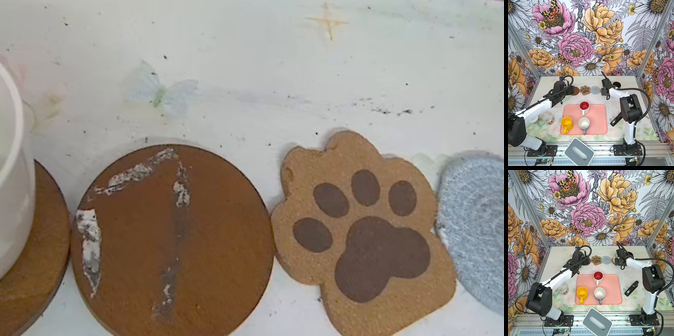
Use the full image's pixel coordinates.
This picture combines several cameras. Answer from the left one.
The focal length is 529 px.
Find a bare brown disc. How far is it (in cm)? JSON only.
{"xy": [175, 249], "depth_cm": 28.5}
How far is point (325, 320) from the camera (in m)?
0.299
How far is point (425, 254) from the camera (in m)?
0.329
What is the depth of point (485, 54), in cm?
44.3
